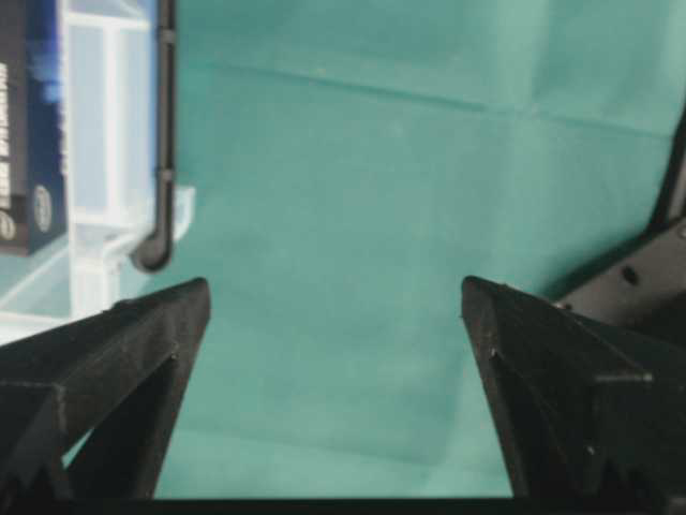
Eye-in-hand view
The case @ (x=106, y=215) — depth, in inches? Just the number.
10.0
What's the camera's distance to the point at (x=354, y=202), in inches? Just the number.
16.2
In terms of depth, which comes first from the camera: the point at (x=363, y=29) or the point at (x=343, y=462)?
point at (x=363, y=29)
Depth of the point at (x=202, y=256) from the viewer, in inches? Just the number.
16.8
